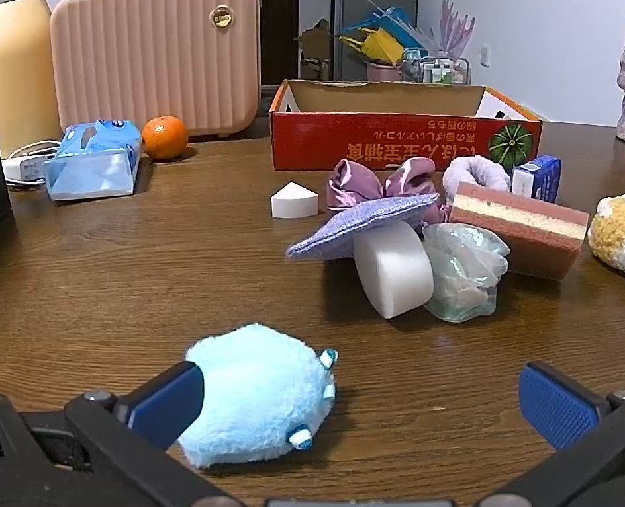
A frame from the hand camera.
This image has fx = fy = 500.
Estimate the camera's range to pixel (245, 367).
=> 240 millimetres
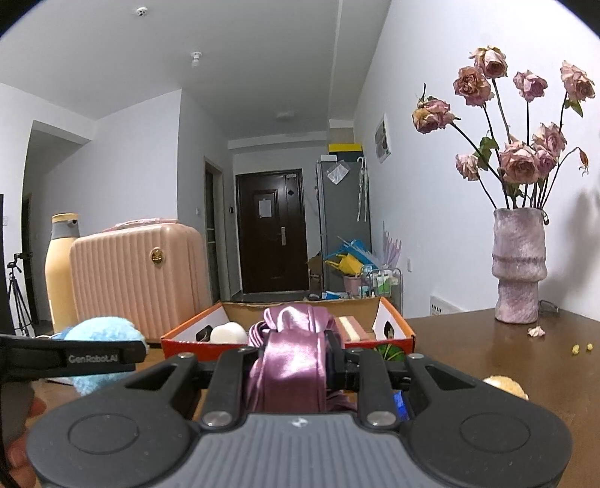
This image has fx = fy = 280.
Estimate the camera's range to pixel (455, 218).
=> 1147 millimetres
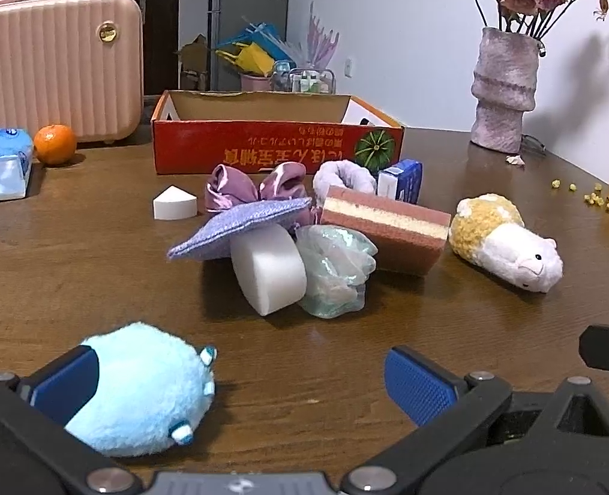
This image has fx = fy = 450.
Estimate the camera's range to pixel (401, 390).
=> 133 millimetres
